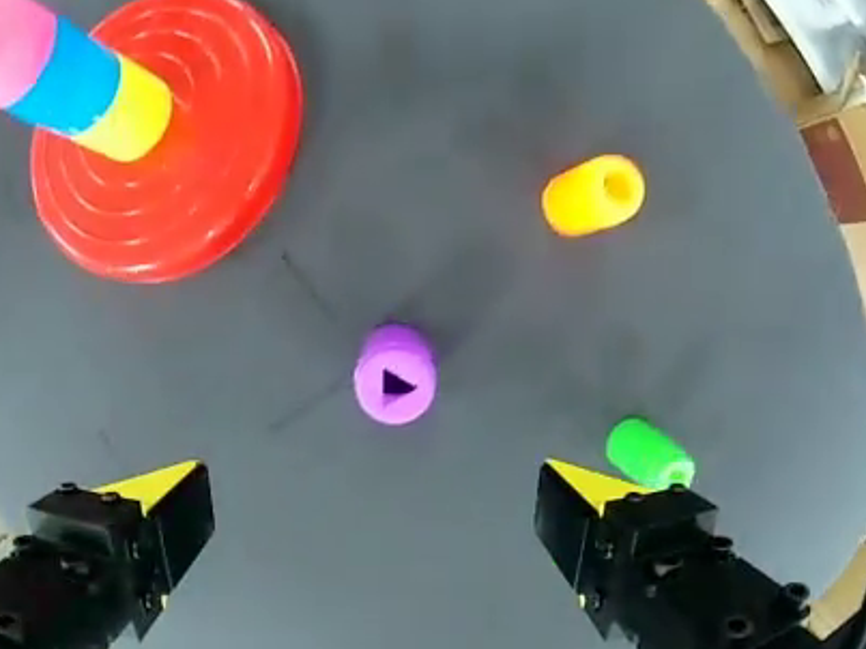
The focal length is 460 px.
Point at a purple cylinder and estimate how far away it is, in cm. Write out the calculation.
Pixel: (394, 377)
Edge pixels: (355, 375), (435, 375)
Span in the image = 435 − 355 = 80 px
Real span ≈ 3.0 cm
Distance from the camera = focal length × real span / span in the image = 460 × 3.0 / 80 = 17.2 cm
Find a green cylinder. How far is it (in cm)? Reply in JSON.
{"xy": [641, 452], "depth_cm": 19.4}
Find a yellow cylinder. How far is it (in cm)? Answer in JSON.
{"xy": [598, 194], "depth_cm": 16.3}
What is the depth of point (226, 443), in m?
0.229
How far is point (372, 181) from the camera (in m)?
0.218
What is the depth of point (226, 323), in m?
0.224
